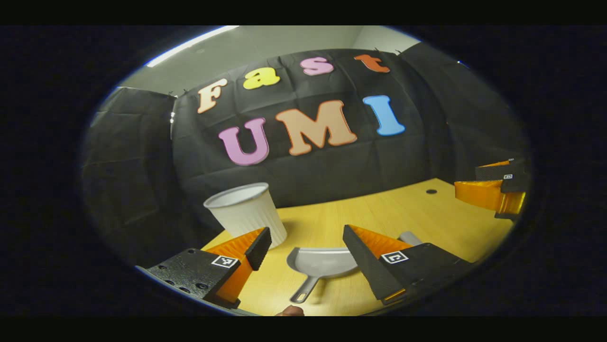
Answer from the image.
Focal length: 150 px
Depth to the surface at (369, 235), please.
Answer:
Somewhere near 4 inches.
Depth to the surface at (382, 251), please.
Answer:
Somewhere near 3 inches.
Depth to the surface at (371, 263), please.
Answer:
Somewhere near 3 inches.
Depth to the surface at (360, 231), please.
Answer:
Somewhere near 5 inches.
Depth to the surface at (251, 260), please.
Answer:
Somewhere near 4 inches.
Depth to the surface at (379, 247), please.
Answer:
Somewhere near 4 inches.
